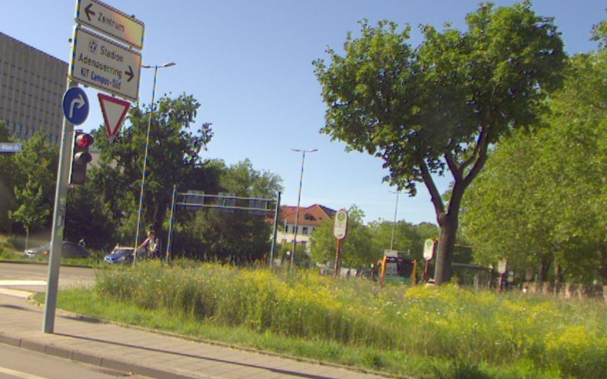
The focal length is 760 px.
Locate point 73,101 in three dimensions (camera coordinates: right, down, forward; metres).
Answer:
(-3.60, -1.36, 11.67)

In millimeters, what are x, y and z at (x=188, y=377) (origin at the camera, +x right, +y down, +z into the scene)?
(-1454, 2326, 9532)

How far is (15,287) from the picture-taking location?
18391 mm

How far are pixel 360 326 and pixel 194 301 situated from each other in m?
3.32

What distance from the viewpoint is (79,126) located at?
11.8m

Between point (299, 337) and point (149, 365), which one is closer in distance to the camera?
point (149, 365)

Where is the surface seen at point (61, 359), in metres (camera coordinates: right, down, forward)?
(-3.35, 2.29, 10.11)

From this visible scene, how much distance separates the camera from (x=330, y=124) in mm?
27535

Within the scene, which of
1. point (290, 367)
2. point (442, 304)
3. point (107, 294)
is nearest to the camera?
point (290, 367)

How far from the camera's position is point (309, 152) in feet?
250

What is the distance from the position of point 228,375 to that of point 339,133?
1857 cm

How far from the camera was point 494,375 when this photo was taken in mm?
11850

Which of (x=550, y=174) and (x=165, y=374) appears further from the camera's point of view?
(x=550, y=174)

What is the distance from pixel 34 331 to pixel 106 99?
3834 millimetres

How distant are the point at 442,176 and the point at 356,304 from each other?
1224cm

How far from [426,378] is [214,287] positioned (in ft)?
16.7

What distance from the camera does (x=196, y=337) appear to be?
12830 mm

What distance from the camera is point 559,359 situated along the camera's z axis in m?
12.6

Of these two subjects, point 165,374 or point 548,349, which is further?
point 548,349

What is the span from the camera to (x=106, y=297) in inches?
621

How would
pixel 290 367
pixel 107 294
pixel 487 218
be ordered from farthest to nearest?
pixel 487 218 > pixel 107 294 > pixel 290 367

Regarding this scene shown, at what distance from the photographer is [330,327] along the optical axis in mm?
13921

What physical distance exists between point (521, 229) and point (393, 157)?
108 ft
